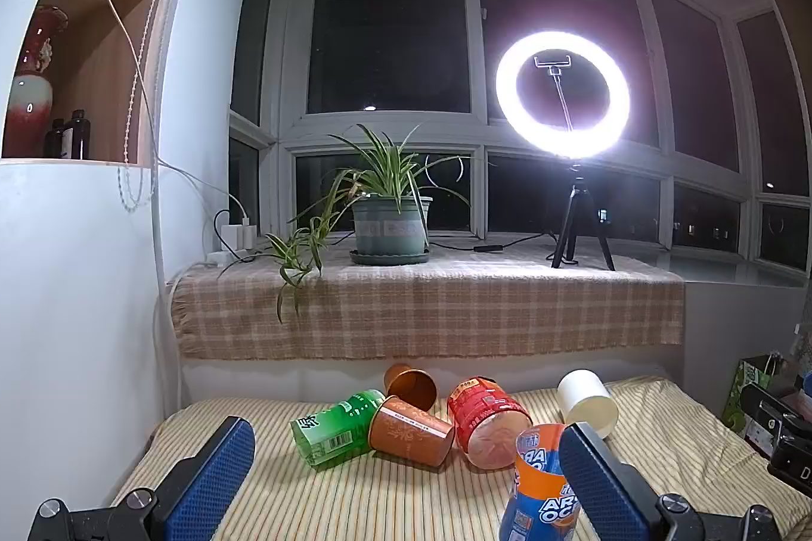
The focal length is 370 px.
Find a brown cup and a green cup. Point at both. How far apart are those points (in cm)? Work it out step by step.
Brown cup: pixel (403, 429), depth ~ 38.8 cm
Green cup: pixel (330, 437), depth ~ 38.5 cm
Gap in the image plane ~ 8.1 cm
Depth gap = 38.8 - 38.5 = 0.3 cm
Total distance = sqrt(gap in the image plane**2 + depth gap**2) = sqrt(8.1**2 + 0.3**2) = 8.1 cm
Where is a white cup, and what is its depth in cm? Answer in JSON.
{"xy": [585, 400], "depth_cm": 40.3}
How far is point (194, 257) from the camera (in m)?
0.610
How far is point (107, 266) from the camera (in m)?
0.367
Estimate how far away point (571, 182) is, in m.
0.589
